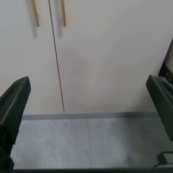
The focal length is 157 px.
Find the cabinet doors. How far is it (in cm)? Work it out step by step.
Location: (117, 53)
Edge pixels: (58, 56), (164, 56)
Size in the image = 164 - 58 = 106 px
Actual size ≈ 38.3 cm
Distance = focal length * actual size / size in the image = 157 * 38.3 / 106 = 56.7 cm
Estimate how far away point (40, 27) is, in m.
0.480
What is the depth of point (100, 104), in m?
0.731
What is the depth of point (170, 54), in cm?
56.7
